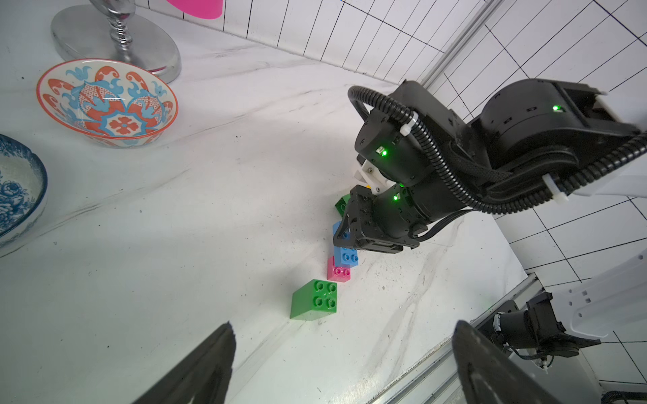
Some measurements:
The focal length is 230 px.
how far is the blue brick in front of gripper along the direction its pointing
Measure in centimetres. about 20.9 cm
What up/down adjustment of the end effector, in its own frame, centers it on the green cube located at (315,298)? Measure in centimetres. 11.2 cm down
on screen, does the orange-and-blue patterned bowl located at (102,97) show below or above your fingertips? above
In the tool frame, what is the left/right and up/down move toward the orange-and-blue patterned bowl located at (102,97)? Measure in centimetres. 30.6 cm to the left / 7.0 cm up
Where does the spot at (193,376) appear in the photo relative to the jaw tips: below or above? below
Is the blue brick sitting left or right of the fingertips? right
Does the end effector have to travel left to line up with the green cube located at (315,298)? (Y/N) Y
